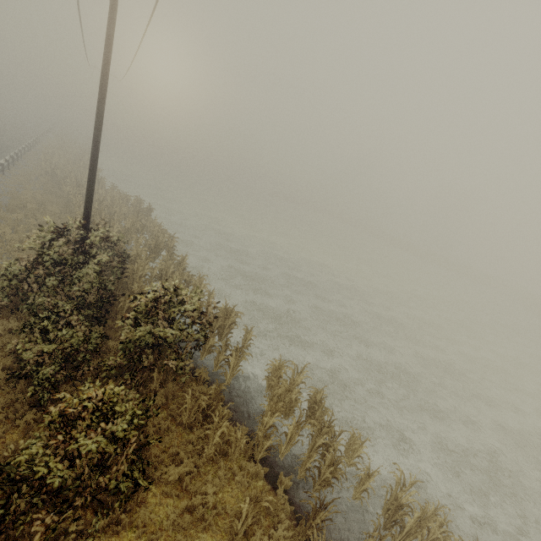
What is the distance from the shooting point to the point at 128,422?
5.58 metres

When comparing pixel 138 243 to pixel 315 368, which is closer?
pixel 315 368

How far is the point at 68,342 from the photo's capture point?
7.46 m

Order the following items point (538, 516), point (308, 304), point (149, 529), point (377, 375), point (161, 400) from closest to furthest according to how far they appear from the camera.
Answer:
point (149, 529)
point (161, 400)
point (538, 516)
point (377, 375)
point (308, 304)

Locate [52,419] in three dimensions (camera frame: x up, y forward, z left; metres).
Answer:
(-2.92, 5.29, 4.26)

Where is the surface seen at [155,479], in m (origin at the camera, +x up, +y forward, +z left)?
(-5.22, 6.75, 2.88)

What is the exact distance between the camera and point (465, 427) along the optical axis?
12750mm

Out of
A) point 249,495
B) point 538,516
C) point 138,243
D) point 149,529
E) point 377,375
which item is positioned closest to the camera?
point 149,529

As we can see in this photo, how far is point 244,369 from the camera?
11.5 metres

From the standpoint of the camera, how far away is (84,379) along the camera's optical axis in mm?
8195

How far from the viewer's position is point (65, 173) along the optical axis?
23.8 meters

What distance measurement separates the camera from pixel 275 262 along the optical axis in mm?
25391

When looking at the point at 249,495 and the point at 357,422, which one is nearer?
the point at 249,495

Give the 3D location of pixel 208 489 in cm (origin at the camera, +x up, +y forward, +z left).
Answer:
(-539, 665, 153)

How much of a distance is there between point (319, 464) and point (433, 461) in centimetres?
546

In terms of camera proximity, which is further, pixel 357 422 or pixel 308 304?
pixel 308 304

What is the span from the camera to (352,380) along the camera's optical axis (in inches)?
519

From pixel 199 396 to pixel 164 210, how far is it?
2590 cm
